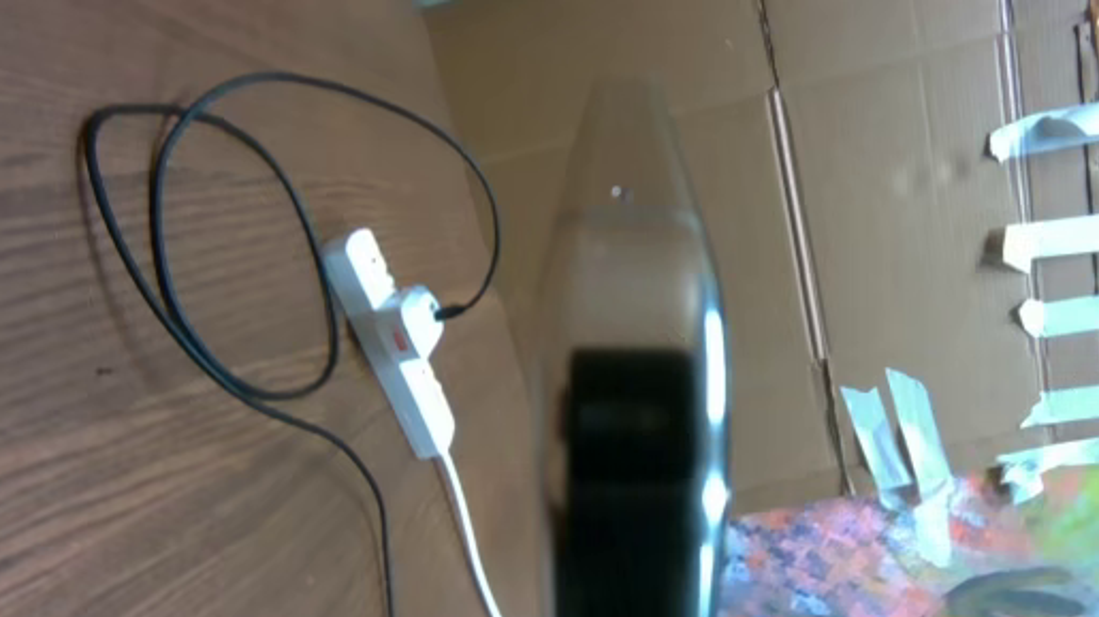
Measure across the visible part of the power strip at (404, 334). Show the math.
Real size ≈ 20.1 cm
Edge pixels: (352, 231), (453, 431)
Size in pixels = sqrt((453 - 352)^2 + (431 - 231)^2) = 224 px
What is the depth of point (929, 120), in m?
0.94
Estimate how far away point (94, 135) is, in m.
0.34
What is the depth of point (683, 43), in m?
0.92
